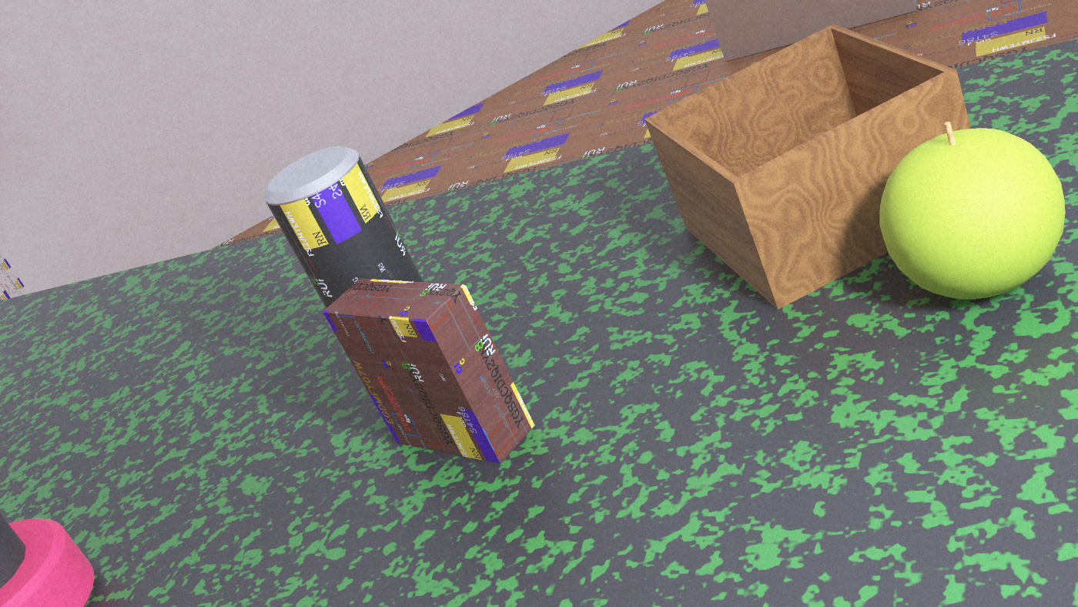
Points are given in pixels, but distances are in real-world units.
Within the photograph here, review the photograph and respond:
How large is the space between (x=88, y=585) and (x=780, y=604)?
365mm

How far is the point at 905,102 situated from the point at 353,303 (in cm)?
27.7

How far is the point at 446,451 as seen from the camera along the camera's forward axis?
0.610 metres

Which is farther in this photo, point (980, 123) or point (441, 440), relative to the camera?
point (980, 123)

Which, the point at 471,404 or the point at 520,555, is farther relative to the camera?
the point at 471,404

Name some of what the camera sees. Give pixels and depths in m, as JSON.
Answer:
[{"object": "box", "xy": [430, 367], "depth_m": 0.568}]

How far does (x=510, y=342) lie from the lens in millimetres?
680

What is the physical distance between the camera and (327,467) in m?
0.644

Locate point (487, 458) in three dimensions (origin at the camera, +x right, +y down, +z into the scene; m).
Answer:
(-0.024, 0.074, 0.589)

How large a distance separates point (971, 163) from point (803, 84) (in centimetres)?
19.3

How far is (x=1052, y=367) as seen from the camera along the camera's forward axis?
19.40 inches

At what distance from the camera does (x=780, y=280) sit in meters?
0.598

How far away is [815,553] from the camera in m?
0.458

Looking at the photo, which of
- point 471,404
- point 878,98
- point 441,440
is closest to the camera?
point 471,404

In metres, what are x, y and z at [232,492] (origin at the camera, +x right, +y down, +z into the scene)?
(-0.164, 0.101, 0.661)

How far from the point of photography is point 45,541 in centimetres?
62.0

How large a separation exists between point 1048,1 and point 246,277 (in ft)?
7.059

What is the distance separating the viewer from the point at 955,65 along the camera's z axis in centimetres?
246.5
